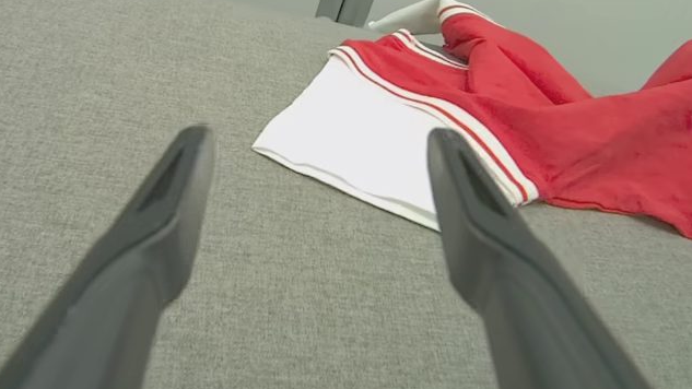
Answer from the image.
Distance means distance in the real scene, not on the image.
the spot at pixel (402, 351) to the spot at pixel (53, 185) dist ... 156 millimetres.
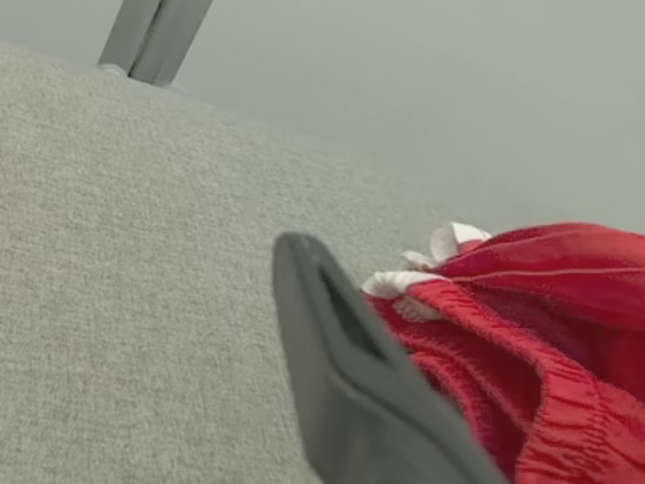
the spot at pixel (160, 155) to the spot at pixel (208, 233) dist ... 53 millimetres.
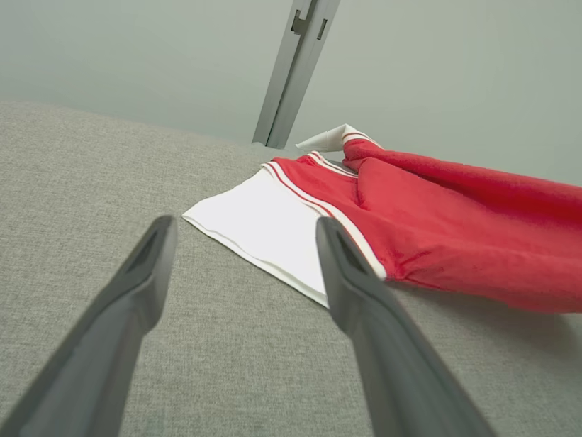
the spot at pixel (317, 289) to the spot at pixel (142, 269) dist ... 177 millimetres.
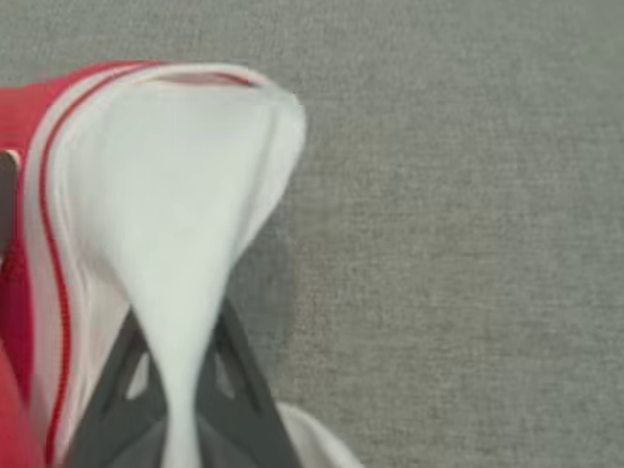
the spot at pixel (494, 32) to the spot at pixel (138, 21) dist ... 116 millimetres.
